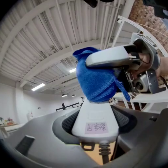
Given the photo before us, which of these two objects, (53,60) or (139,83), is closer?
(139,83)

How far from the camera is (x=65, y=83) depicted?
3.964 m

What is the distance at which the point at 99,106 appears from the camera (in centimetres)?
6.7

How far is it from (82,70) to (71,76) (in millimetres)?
3339

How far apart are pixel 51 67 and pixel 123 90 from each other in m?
2.965

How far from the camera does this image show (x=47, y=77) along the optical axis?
2.892 m

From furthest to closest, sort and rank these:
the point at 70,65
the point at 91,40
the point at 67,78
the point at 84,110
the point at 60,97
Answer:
the point at 60,97, the point at 67,78, the point at 70,65, the point at 91,40, the point at 84,110

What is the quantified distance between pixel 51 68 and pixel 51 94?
2.935 m

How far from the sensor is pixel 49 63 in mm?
1729

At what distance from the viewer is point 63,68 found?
8.932ft

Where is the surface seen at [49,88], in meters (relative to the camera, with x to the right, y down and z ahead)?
(-2.982, 0.382, 4.025)

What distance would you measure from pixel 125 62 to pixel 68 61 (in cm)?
265.7

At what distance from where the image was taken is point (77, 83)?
4524 millimetres

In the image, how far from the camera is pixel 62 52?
1601 millimetres

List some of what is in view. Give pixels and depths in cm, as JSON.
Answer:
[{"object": "cloth", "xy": [95, 82], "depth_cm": 9.6}]

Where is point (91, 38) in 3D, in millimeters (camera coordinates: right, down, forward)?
(218, -1720, 1480)

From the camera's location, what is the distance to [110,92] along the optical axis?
8.8 centimetres

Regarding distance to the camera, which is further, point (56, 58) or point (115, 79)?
point (56, 58)
